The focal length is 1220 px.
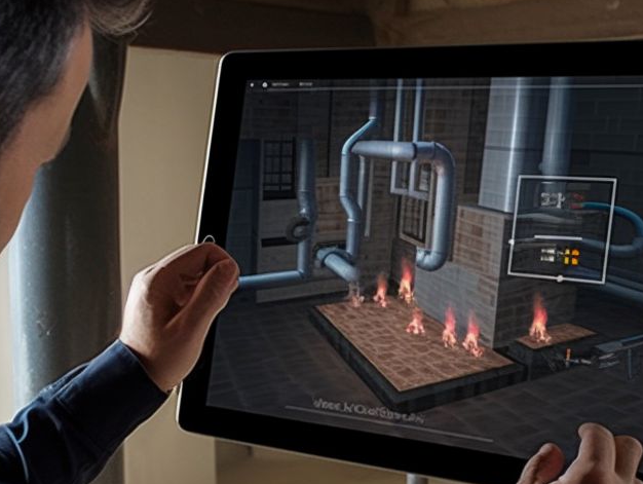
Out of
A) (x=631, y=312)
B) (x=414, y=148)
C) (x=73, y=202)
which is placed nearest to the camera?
(x=631, y=312)

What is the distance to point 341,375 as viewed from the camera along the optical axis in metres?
1.26

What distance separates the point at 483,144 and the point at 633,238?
188 mm

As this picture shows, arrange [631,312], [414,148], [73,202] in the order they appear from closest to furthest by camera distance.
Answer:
[631,312], [414,148], [73,202]

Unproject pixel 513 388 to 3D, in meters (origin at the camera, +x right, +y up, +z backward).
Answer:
(0.18, -0.14, -1.14)

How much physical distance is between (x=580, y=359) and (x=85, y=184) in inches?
63.8

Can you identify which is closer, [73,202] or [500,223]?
[500,223]

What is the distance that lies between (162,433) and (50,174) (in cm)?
224

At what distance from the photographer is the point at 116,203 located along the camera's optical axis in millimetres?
2643

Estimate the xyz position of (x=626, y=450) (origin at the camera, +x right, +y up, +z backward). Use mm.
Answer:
(257, -176, -1017)

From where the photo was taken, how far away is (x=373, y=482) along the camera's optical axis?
5.30m

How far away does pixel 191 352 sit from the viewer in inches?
52.0

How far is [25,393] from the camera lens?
2.50 metres

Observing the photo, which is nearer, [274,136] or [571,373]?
[571,373]

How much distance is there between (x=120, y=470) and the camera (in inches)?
102

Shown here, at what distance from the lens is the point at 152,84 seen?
4442 millimetres

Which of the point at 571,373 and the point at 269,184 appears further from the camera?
the point at 269,184

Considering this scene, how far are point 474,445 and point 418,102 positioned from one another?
356mm

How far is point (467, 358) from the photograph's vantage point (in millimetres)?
1188

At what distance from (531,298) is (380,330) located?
0.18 metres

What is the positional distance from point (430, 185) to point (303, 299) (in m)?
0.19

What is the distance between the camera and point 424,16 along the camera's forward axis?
14.8ft

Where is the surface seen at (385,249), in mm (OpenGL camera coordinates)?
(68, -8, -1294)
